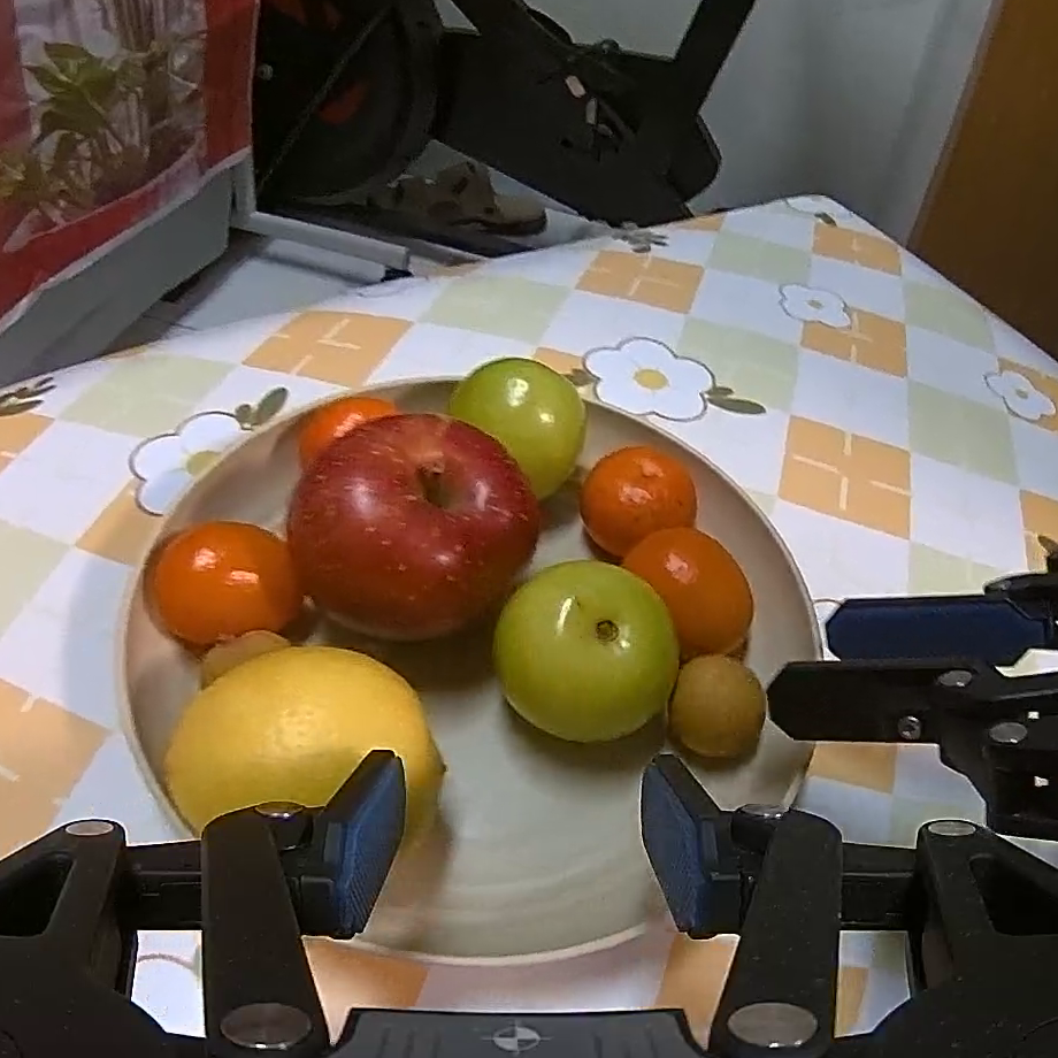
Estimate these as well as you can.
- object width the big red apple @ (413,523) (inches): 2.5
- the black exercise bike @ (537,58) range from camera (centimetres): 88.3
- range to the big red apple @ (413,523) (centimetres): 21.2
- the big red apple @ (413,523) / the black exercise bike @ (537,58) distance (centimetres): 89.4
